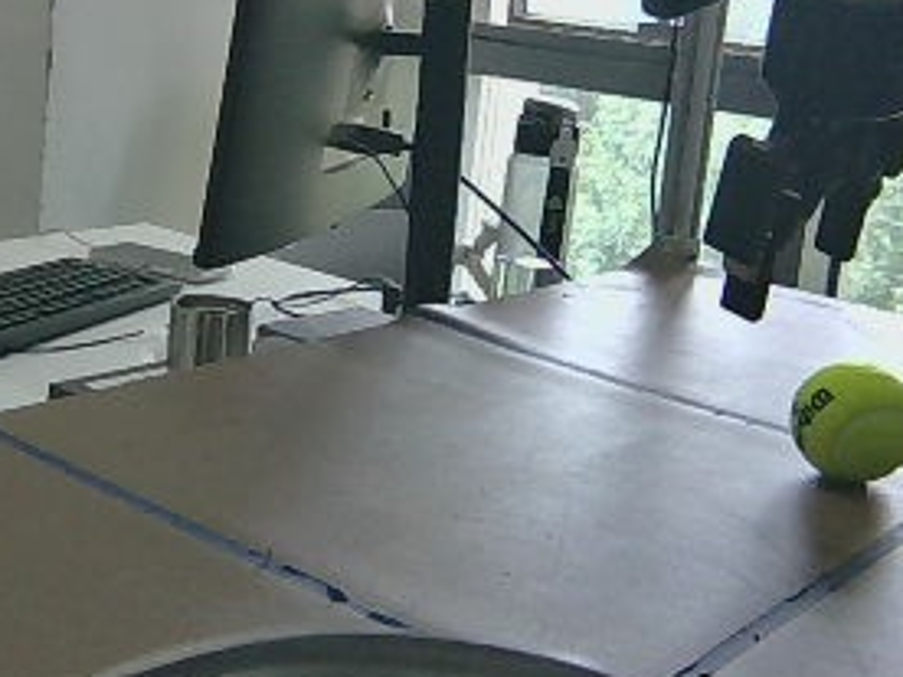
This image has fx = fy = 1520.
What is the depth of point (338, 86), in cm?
125.3
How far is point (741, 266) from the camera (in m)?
0.750
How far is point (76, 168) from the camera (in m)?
2.576
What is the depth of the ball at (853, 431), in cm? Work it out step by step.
True span ≈ 6.4 cm
Edge pixels: (853, 364), (853, 482)
Span in pixels = 482 - 364 = 118 px
Distance from the camera = focal length · true span / span in pixels = 1520 · 6.4 / 118 = 82.4 cm
